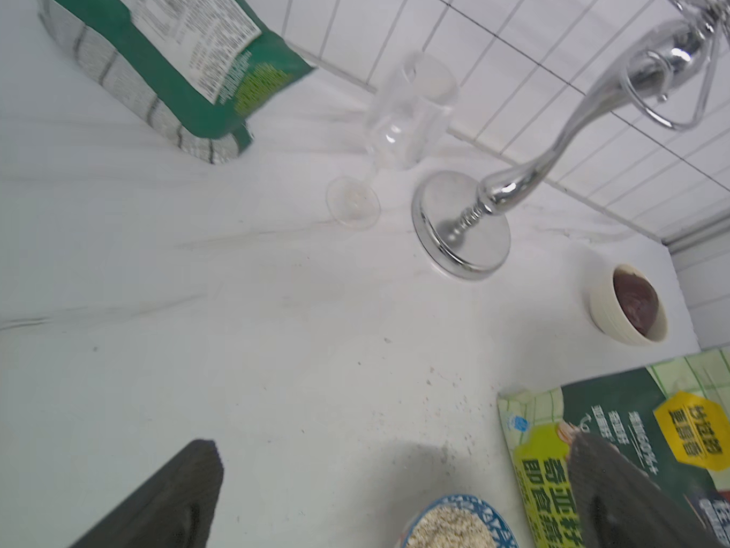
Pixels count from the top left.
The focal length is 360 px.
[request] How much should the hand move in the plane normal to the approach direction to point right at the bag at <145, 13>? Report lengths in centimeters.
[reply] The alignment correction needed for the bag at <145, 13> in the gripper's own frame is 18.5 cm left and 11.3 cm up.
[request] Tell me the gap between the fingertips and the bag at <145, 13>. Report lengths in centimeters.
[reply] Measured at the fingertips, my distance to the bag at <145, 13> is 34.8 cm.
